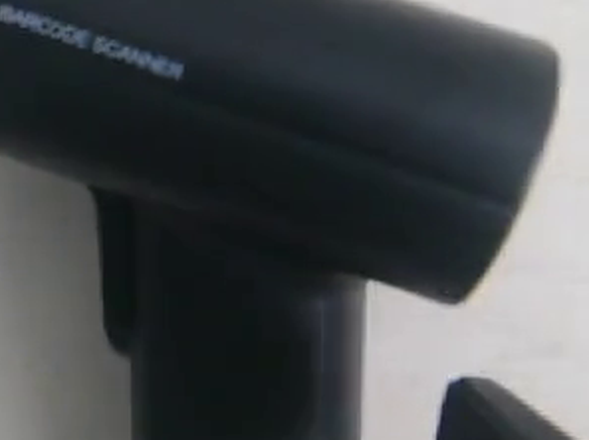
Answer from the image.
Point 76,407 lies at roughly 7.9 inches from the camera.
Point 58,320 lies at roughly 7.8 inches from the camera.
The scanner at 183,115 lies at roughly 5.2 inches from the camera.
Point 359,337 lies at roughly 6.6 inches from the camera.
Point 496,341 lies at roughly 7.6 inches from the camera.
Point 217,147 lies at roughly 5.2 inches from the camera.
